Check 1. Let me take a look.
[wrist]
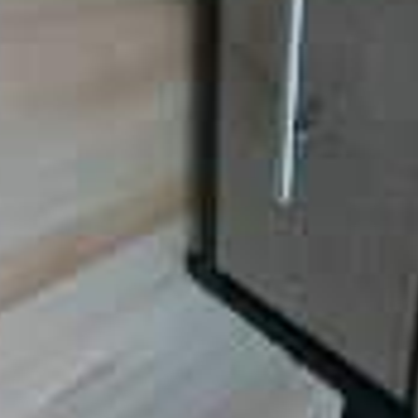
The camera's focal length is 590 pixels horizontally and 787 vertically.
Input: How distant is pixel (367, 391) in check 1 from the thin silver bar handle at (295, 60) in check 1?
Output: Approximately 8.3 inches.
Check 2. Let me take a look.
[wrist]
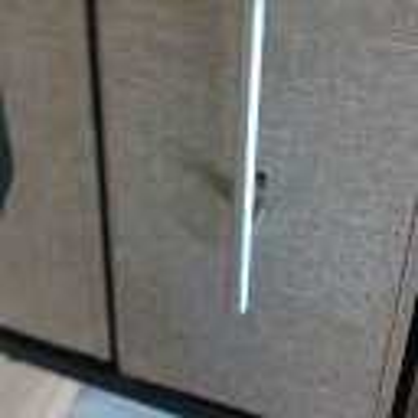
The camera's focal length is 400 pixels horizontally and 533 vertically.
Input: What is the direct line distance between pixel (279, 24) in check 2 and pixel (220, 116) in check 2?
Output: It's about 2.2 inches.
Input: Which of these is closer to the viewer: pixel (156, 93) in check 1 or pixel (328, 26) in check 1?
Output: Looks like pixel (328, 26) in check 1.
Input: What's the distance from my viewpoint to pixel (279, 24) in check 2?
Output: That's 8.9 inches.
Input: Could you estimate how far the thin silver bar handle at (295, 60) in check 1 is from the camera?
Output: Roughly 18.7 inches from the viewpoint.
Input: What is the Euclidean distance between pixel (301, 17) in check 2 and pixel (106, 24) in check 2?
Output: My estimate is 4.8 inches.
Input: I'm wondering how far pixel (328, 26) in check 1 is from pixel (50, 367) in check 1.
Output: Somewhere around 12.2 inches.
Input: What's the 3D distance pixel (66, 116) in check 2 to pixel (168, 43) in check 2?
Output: I get 3.6 inches.
